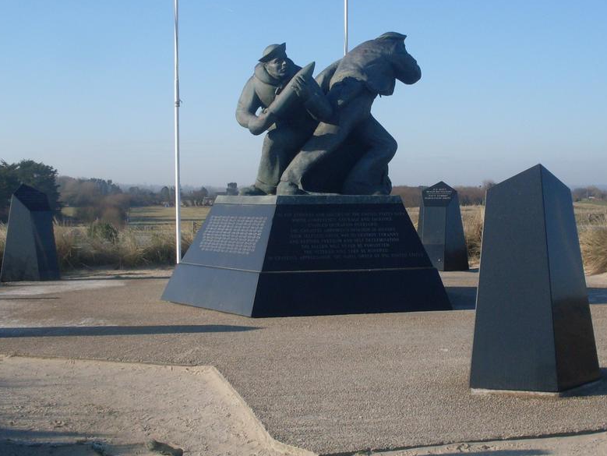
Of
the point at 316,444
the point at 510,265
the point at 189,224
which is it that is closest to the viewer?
the point at 316,444

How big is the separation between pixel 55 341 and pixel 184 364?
1703mm

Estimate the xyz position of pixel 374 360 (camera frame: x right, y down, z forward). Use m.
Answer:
(0.56, 1.04, 6.87)

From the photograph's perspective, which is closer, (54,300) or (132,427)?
(132,427)

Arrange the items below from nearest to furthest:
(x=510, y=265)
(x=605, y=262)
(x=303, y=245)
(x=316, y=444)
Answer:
(x=316, y=444) < (x=510, y=265) < (x=303, y=245) < (x=605, y=262)

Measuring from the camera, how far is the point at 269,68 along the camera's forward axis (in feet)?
34.3

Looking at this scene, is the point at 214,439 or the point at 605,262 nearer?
the point at 214,439

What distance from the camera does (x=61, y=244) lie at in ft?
55.6

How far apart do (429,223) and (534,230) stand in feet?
33.8

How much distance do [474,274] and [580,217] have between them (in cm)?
889

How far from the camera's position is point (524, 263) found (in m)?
5.55

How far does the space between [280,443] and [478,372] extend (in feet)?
5.21

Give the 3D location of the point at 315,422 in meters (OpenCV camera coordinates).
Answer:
(0.07, 1.11, 5.03)

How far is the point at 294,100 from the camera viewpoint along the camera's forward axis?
10066 mm

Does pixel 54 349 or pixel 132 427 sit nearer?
pixel 132 427

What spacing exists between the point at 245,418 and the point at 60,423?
3.58 ft

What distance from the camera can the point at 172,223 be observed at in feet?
72.8

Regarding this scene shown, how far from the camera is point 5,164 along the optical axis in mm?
29577

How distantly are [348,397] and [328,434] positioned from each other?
2.82ft

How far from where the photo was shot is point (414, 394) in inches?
223

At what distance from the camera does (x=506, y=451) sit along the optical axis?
14.7 feet

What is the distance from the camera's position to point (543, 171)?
558 centimetres

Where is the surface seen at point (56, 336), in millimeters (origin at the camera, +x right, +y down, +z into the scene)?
(-2297, 1006, 8268)
